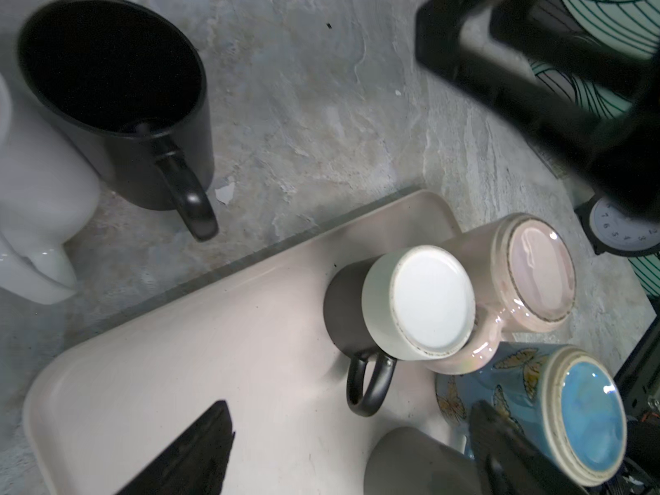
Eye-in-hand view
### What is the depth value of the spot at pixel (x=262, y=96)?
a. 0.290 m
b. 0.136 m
a

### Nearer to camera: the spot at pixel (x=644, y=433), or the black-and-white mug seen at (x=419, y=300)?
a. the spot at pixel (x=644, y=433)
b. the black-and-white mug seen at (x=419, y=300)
b

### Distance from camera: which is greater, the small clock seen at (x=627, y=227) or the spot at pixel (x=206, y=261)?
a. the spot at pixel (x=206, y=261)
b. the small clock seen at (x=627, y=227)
b

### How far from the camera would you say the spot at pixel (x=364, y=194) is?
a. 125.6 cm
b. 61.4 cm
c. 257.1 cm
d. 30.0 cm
d

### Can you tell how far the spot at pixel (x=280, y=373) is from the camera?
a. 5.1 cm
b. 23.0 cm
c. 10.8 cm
b

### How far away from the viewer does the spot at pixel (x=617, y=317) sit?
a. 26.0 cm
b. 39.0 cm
b

